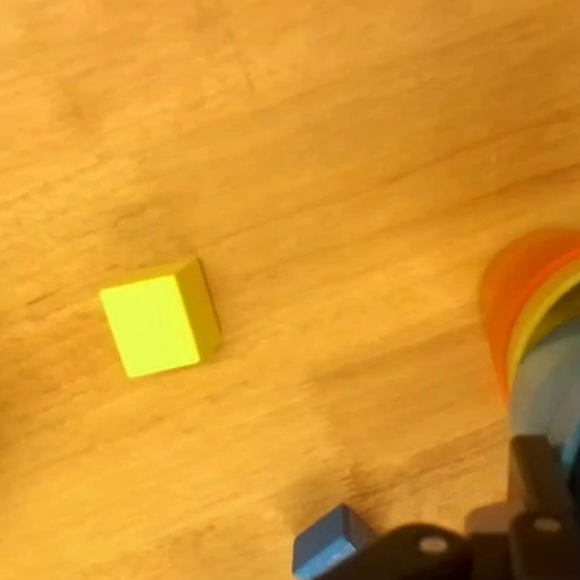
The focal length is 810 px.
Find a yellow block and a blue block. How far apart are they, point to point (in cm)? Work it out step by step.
Yellow block: at (160, 311), depth ~ 29.5 cm
Blue block: at (336, 537), depth ~ 34.0 cm
Difference in the image plane ~ 10.9 cm
Depth difference = 34.0 - 29.5 = 4.5 cm
Distance = sqrt(difference in the image plane**2 + depth difference**2) = sqrt(10.9**2 + 4.5**2) = 11.8 cm
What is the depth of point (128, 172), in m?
0.304
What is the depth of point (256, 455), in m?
0.351
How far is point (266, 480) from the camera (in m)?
0.356
